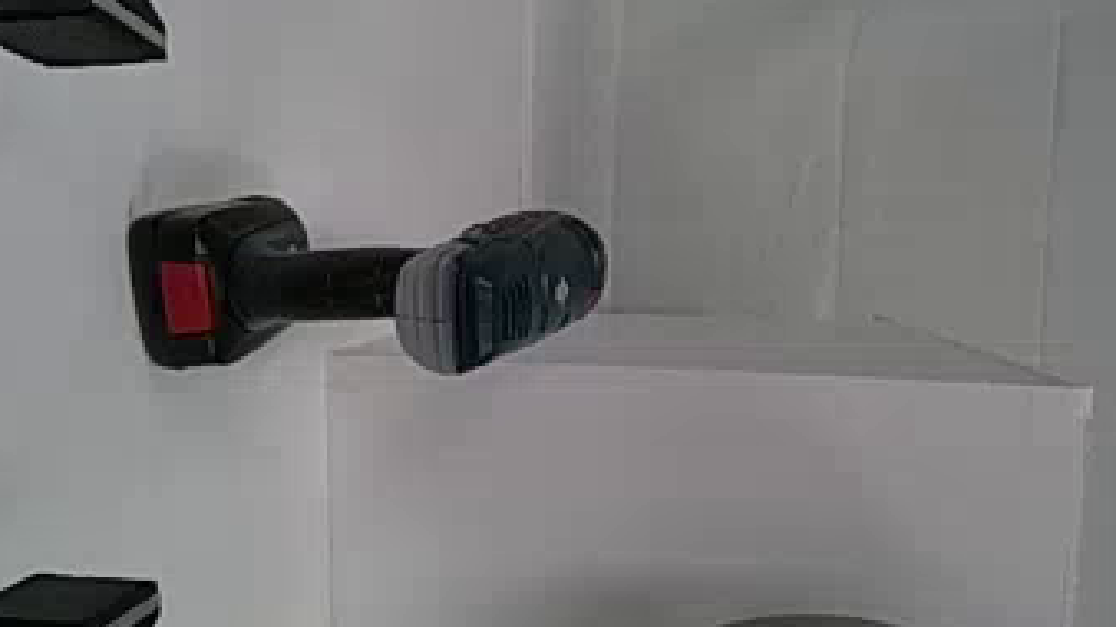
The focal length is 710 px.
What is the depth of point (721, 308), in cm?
94.2
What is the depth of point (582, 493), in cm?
40.4
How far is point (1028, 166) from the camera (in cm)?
84.5
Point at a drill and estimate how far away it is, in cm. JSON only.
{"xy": [483, 292], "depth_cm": 23.0}
